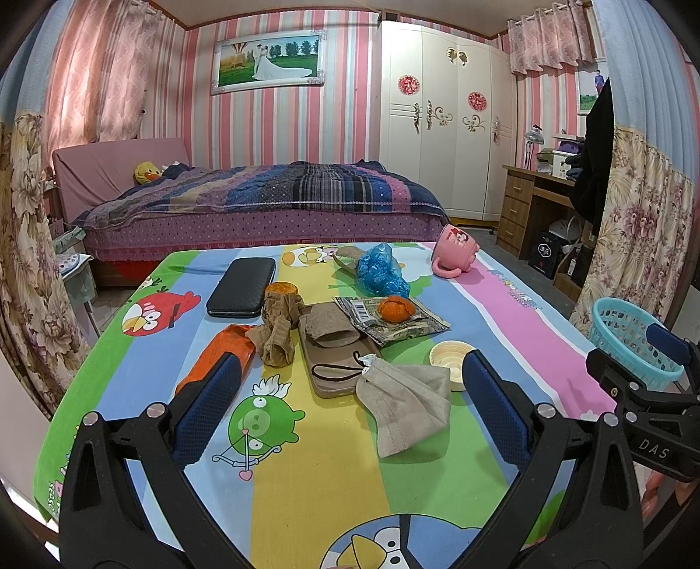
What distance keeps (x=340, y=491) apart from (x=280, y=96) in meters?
3.271

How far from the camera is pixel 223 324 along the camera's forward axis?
1.037 ft

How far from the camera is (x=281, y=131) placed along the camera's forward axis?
2653mm

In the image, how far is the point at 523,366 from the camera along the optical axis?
0.835ft

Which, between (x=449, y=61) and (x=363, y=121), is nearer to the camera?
(x=449, y=61)

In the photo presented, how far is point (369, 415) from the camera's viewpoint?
21.3cm

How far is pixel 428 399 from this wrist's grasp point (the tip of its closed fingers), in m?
0.107

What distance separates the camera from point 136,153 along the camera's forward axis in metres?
1.643

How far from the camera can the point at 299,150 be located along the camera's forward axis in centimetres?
278.0

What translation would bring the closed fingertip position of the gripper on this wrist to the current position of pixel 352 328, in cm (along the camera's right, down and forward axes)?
(0.3, 1.9, 15.4)

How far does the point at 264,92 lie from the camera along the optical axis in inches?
94.88

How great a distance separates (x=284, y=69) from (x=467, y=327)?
127.08 inches

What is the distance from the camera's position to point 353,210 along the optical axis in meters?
1.149

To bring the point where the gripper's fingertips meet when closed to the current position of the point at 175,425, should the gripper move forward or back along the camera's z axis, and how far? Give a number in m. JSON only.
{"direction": "back", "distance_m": 0.074}

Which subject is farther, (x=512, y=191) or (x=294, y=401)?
(x=512, y=191)

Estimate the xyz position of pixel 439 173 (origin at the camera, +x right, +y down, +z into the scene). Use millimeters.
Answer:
(890, -1035, 2439)

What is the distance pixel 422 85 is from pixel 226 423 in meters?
2.813

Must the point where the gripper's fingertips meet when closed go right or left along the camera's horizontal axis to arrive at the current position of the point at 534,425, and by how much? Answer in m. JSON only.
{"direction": "right", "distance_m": 0.054}

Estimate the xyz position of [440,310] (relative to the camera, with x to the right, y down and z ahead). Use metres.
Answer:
(0.126, 0.044, 0.360)

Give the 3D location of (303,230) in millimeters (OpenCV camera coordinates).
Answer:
(-203, -213, 1168)

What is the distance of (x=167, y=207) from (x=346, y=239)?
35.24 inches

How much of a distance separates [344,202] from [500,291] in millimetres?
855

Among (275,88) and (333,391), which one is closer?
(333,391)

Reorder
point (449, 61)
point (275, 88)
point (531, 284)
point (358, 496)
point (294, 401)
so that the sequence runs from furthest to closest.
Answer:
point (275, 88) > point (449, 61) > point (531, 284) > point (294, 401) > point (358, 496)

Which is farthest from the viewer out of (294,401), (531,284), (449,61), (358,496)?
(449,61)

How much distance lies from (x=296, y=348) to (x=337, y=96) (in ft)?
10.101

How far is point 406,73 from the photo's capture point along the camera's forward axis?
1976 mm
